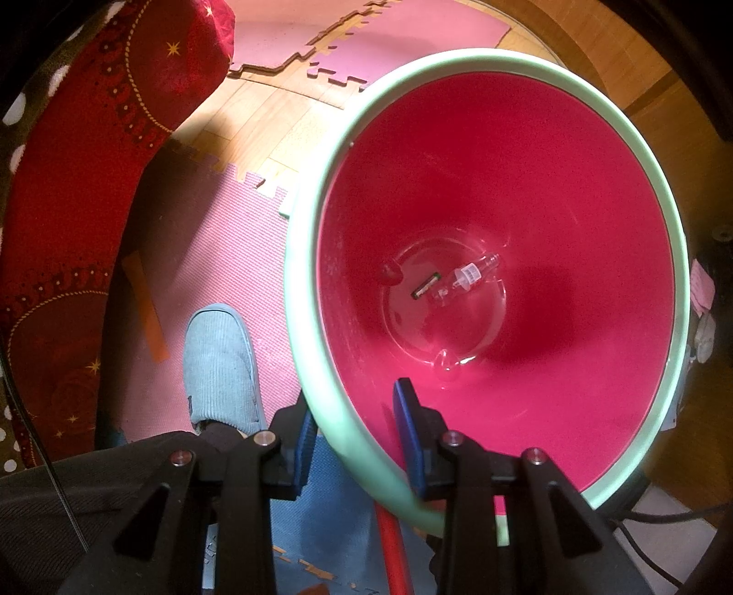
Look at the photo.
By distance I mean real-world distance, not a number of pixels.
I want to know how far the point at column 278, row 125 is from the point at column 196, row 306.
It comes to 29.7 cm.
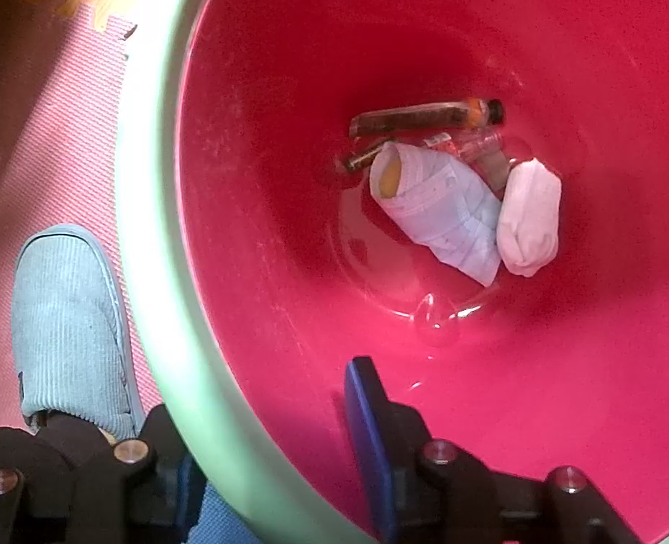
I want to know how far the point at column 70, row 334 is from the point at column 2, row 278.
It comes to 14.9 cm.
